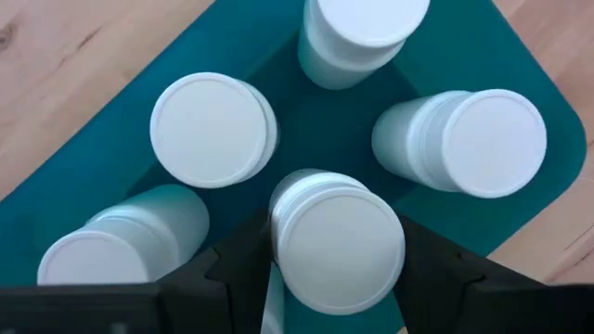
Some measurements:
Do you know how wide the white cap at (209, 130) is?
About 3.5 cm.
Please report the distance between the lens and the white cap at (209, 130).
About 9.0 cm.
